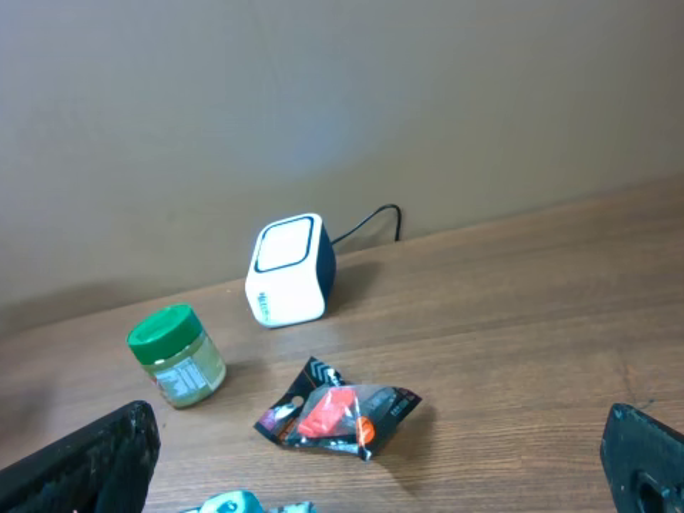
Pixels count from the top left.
> Going from the bottom of the image toward the top, which do you get to later: the scanner or the jar?
(a) the jar
(b) the scanner
b
> Would moving the scanner a bit to the left, as the camera sees it, bring it sideways closer to the jar?
(a) no
(b) yes
b
> Listing the scanner and the jar by position from left to right, someone accidentally reversed the order. Which ended up last, the jar or the scanner?
(a) the jar
(b) the scanner
a
> In a top-to-bottom list of what's in the photo, would the jar be placed ahead of the scanner?
(a) yes
(b) no
b
